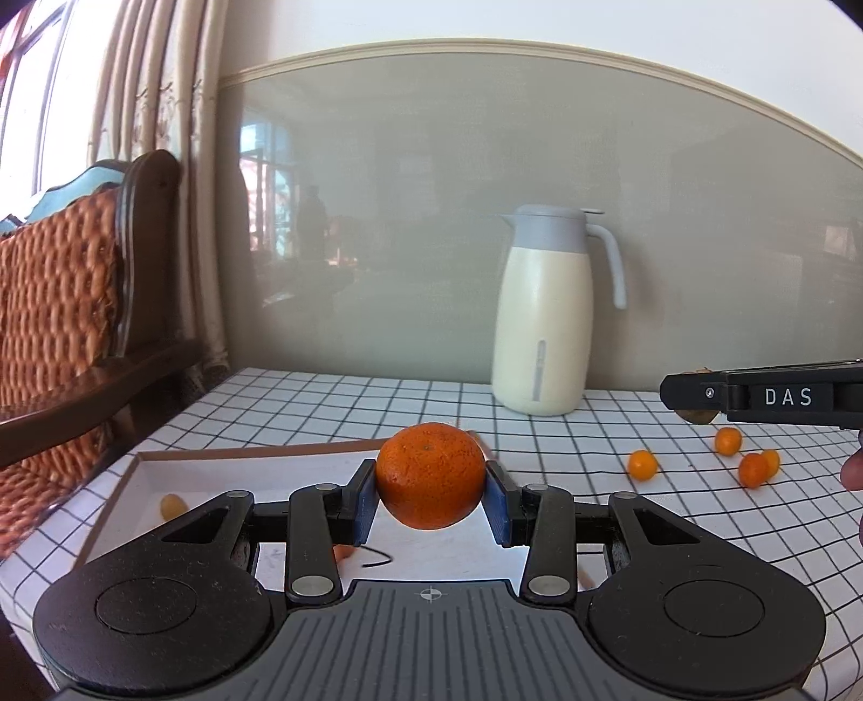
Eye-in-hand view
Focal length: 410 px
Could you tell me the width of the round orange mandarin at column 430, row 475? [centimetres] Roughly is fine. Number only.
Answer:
4
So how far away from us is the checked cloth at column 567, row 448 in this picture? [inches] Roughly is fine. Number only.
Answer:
18
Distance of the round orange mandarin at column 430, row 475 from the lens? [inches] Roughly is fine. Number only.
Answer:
5
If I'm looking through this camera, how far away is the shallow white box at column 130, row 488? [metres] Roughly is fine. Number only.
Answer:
0.27
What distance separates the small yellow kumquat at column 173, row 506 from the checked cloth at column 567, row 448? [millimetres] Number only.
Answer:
410
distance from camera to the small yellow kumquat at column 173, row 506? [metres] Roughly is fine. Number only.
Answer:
0.27
